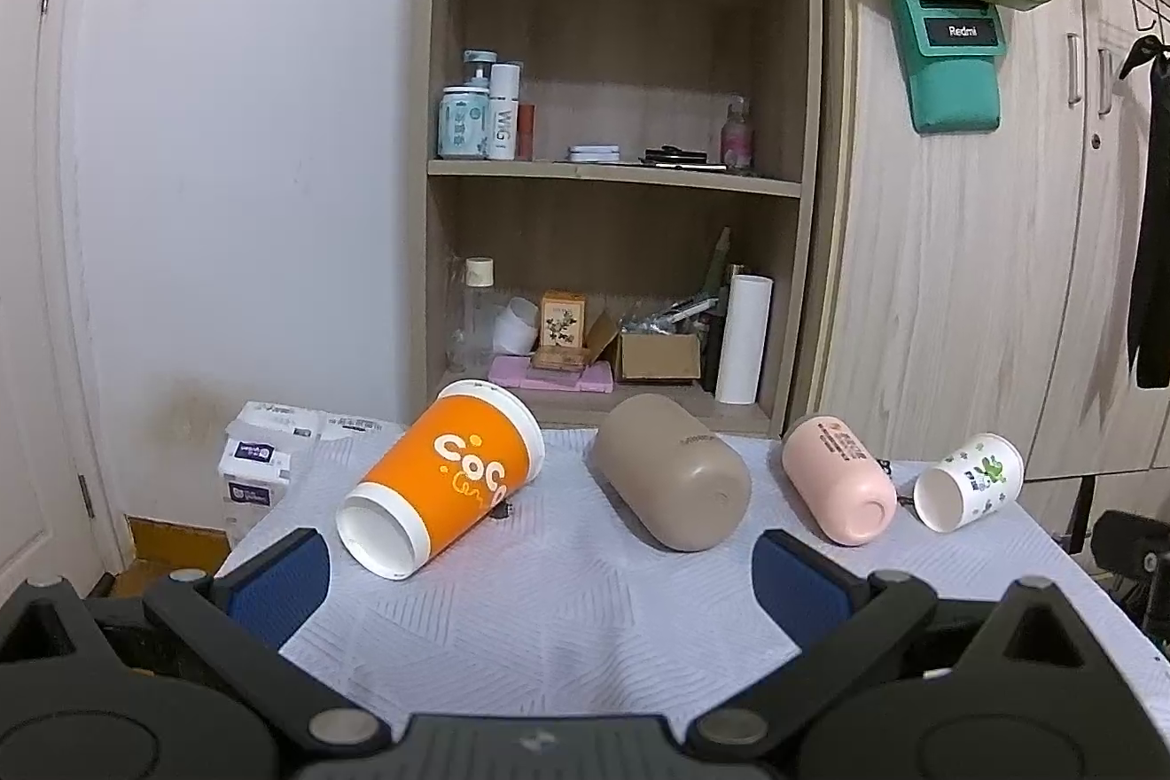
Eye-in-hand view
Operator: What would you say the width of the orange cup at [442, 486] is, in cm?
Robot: 7.2 cm.
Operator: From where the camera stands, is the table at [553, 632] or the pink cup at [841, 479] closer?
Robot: The table.
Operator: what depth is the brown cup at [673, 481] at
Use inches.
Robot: 15.4 in.
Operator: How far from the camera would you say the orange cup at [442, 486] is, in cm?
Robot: 38.1 cm.
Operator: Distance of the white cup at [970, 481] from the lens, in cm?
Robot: 41.5 cm.
